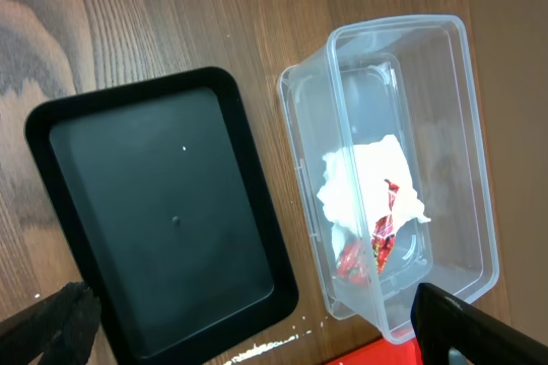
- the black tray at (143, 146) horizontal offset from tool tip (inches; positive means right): -4
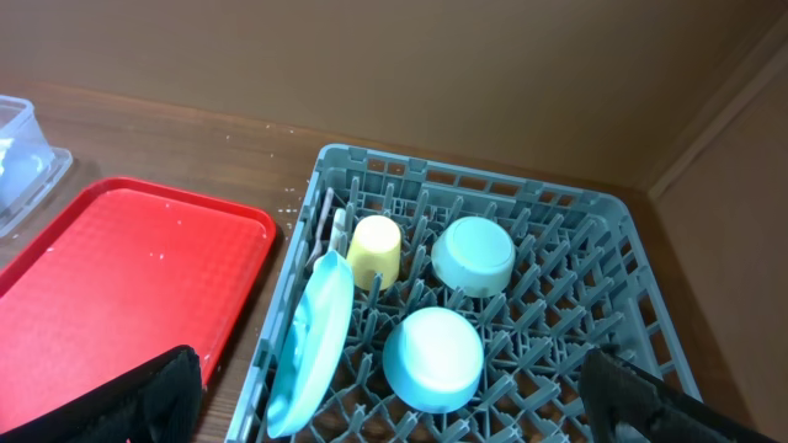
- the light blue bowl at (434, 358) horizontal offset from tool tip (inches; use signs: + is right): 2
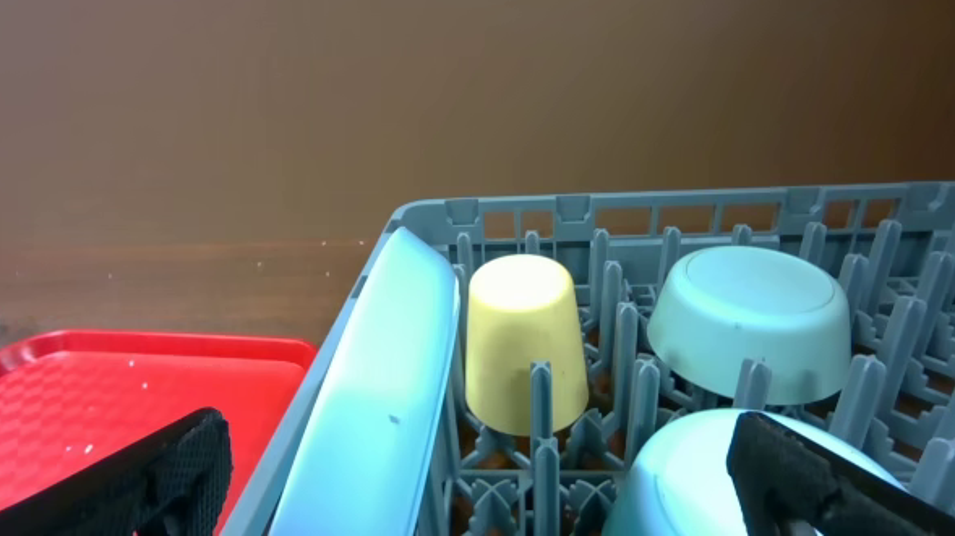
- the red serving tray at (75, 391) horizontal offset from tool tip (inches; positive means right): -12
